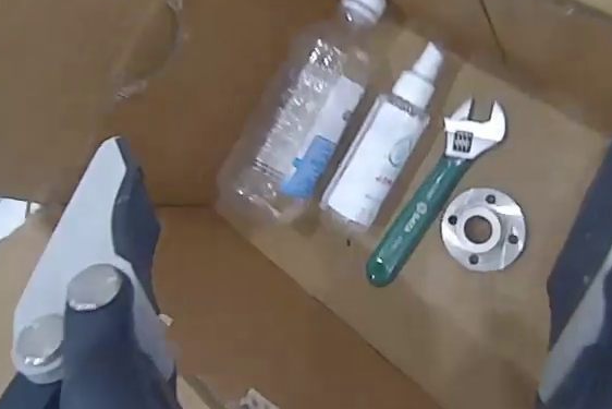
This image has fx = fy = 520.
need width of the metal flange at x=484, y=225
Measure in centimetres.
Roughly 6 cm.
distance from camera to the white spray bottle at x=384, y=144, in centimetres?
It's roughly 35 cm from the lens.
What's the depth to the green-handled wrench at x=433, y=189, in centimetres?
Roughly 36 cm from the viewpoint.
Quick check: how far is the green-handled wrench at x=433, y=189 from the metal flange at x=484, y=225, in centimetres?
Roughly 4 cm.
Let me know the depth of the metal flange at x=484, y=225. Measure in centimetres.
About 35 cm from the camera.
